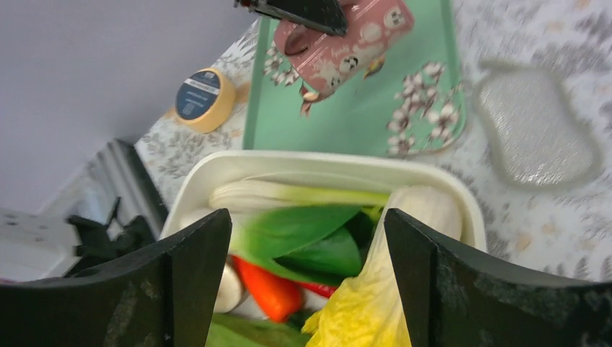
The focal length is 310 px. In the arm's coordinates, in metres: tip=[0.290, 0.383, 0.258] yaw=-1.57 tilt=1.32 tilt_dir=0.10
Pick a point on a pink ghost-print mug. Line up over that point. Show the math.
Pink ghost-print mug: at (325, 57)
Spot straight below the gripper: (372, 264)
Offset right in the image ≈ -0.016 m
Offset up in the image ≈ 0.190 m
Image right, in the arm's axes = (cos(yaw), sin(yaw)) = (cos(-1.57), sin(-1.57)) = (0.001, -1.000)
Image up, in the arm's axes = (-sin(yaw), cos(yaw)) = (1.000, 0.001)
Move = offset right * image right + offset up * image up = -0.016 * (0.001, -1.000) + 0.190 * (1.000, 0.001) = (0.190, 0.016) m
Target = tip + move = (0.290, 0.383) + (0.190, 0.016) = (0.480, 0.399) m
Distance to move = sqrt(0.190^2 + 0.016^2) = 0.191 m
Lined up before the move (within 0.02 m)? 0.191 >= 0.02, so no
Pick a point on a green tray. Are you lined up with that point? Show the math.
Green tray: at (353, 124)
Spot straight below the gripper: (372, 264)
Offset right in the image ≈ -0.022 m
Offset up in the image ≈ 0.198 m
Image right, in the arm's axes = (cos(yaw), sin(yaw)) = (cos(-1.57), sin(-1.57)) = (0.001, -1.000)
Image up, in the arm's axes = (-sin(yaw), cos(yaw)) = (1.000, 0.001)
Move = offset right * image right + offset up * image up = -0.022 * (0.001, -1.000) + 0.198 * (1.000, 0.001) = (0.198, 0.022) m
Target = tip + move = (0.290, 0.383) + (0.198, 0.022) = (0.488, 0.405) m
Distance to move = sqrt(0.198^2 + 0.022^2) = 0.199 m
Lined up (within 0.02 m)? 0.199 >= 0.02, so no
